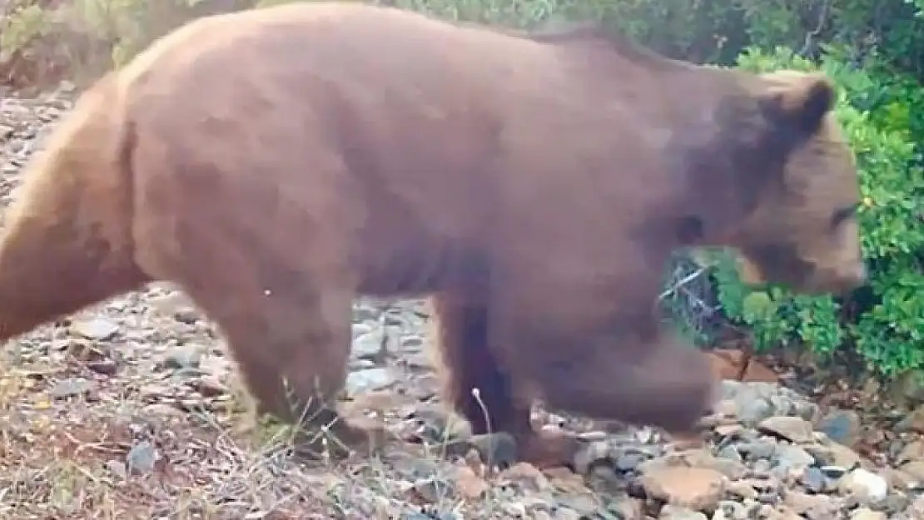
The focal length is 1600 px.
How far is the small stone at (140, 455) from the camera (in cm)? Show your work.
Opposite edges: (143, 441), (143, 473)
Real size ≈ 7.4 cm
Size in pixels = 473 - 441 = 32 px
Distance = focal length * real size / size in pixels = 1600 * 7.4 / 32 = 370.0 cm
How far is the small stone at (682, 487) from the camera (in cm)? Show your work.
Opposite edges: (640, 477), (723, 493)
Real size ≈ 22.3 cm
Size in pixels = sqrt((723 - 640)^2 + (493 - 477)^2) = 85 px
Distance = focal length * real size / size in pixels = 1600 * 22.3 / 85 = 419.8 cm
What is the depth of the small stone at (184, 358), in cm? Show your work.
Opposite edges: (162, 358), (201, 355)
Real size ≈ 11.5 cm
Size in pixels = sqrt((201 - 162)^2 + (358 - 355)^2) = 39 px
Distance = focal length * real size / size in pixels = 1600 * 11.5 / 39 = 471.8 cm
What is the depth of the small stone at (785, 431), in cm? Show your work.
Opposite edges: (757, 426), (813, 430)
Real size ≈ 17.2 cm
Size in pixels = sqrt((813 - 757)^2 + (430 - 426)^2) = 56 px
Distance = focal length * real size / size in pixels = 1600 * 17.2 / 56 = 491.4 cm
